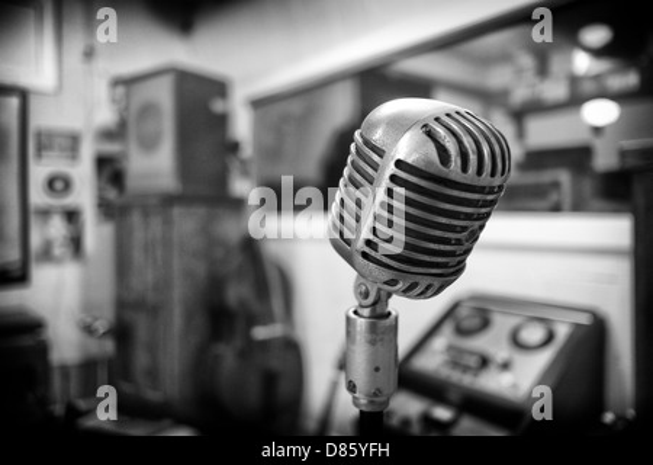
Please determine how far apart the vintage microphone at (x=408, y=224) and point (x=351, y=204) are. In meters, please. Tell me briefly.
The actual distance between the vintage microphone at (x=408, y=224) and point (x=351, y=204) is close to 0.036 m.
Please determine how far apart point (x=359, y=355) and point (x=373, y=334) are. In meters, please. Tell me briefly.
The actual distance between point (x=359, y=355) and point (x=373, y=334) is close to 0.015 m.
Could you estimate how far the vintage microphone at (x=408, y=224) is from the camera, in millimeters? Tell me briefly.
In camera coordinates, the vintage microphone at (x=408, y=224) has a depth of 323 mm.
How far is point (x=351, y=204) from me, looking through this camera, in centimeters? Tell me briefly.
From where the picture was taken, point (x=351, y=204) is about 34.0 cm away.
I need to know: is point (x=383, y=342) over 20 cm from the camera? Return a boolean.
true
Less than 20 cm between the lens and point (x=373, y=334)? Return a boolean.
false
